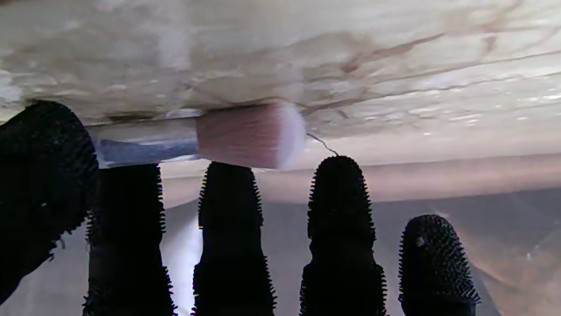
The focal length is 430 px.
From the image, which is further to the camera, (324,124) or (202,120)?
(324,124)

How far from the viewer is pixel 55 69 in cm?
6.5

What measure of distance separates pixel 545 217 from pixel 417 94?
33.6cm

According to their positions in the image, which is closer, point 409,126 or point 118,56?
point 118,56

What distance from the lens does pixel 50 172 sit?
0.229 ft

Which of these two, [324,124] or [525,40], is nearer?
[525,40]

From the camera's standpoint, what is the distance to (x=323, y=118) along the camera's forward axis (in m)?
0.13

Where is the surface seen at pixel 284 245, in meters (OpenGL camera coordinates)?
(0.002, -0.081, -0.403)

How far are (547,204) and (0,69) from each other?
413mm

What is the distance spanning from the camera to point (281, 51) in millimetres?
65

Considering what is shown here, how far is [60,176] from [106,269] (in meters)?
0.04

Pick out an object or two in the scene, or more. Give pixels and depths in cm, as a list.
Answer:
- pink-tipped makeup brush [250, 135]: 10.6 cm

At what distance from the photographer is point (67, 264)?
436 millimetres

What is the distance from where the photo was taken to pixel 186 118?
0.368 feet

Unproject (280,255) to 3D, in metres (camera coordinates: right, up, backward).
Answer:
(-0.001, -0.090, -0.401)

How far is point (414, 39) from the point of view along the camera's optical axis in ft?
0.21

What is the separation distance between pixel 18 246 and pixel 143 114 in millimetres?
49

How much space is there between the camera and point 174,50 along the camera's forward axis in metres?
0.06
